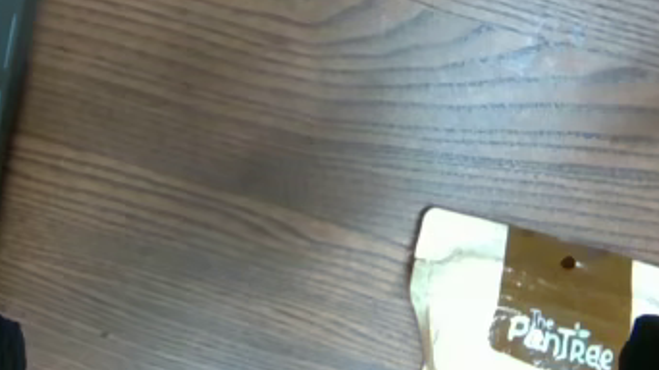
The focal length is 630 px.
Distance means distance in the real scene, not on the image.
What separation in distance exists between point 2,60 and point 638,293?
13.36 inches

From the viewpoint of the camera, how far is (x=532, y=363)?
1.056 feet

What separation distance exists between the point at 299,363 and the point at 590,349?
0.490ft

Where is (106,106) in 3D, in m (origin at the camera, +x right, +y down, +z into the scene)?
(-0.119, -0.042, 0.328)

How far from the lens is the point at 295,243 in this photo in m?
0.341

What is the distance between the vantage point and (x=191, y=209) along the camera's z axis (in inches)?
13.31

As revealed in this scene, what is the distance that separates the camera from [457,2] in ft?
1.040

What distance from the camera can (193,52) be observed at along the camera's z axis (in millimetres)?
323

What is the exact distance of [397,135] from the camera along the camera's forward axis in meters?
0.330

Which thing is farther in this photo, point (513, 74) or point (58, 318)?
point (58, 318)

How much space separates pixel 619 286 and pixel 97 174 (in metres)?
0.278

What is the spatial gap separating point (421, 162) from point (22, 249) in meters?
0.223

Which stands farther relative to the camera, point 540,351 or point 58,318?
point 58,318

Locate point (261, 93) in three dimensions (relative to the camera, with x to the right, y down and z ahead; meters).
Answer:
(-0.036, -0.048, 0.326)

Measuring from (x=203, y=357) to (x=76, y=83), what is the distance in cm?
16.4

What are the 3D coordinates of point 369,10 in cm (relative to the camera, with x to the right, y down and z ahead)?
(2.0, -9.1, 31.8)

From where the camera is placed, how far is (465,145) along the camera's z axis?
1.084ft

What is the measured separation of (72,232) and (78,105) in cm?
7.0

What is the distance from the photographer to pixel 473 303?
321 mm

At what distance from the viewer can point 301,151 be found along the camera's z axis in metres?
0.332
